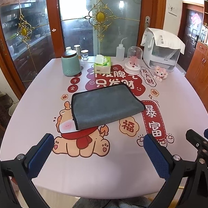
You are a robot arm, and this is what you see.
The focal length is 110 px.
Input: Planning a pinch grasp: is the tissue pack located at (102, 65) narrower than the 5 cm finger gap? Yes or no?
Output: No
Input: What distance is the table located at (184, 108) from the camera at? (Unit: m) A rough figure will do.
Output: 0.45 m
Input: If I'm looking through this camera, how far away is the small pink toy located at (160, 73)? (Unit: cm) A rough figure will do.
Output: 57 cm
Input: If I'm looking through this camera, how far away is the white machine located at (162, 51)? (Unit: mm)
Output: 571 mm
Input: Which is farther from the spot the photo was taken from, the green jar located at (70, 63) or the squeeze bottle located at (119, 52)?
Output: The squeeze bottle
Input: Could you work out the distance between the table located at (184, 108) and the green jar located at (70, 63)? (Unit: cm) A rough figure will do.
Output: 69 cm
